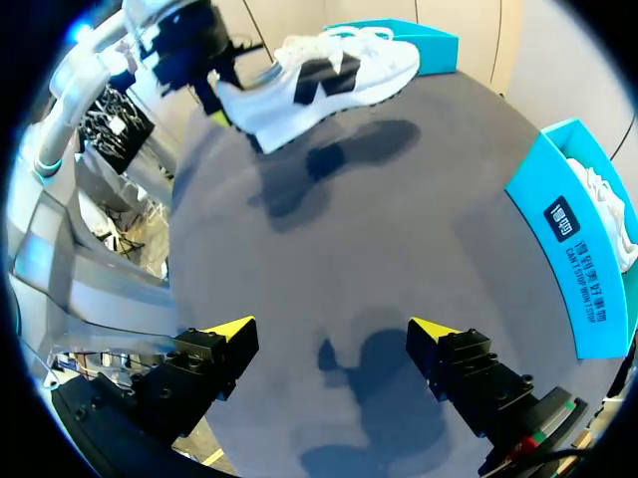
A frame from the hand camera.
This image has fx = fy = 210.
(1) the point at (300, 249) further than 740 millimeters from cam
a: Yes
b: No
Solution: b
(2) the point at (488, 169) further than 100 millimeters from cam
a: No
b: Yes
Solution: b
(3) the point at (427, 294) further than 400 millimeters from cam
a: No
b: Yes
Solution: a
(4) the point at (351, 226) further than 200 millimeters from cam
a: No
b: Yes
Solution: b
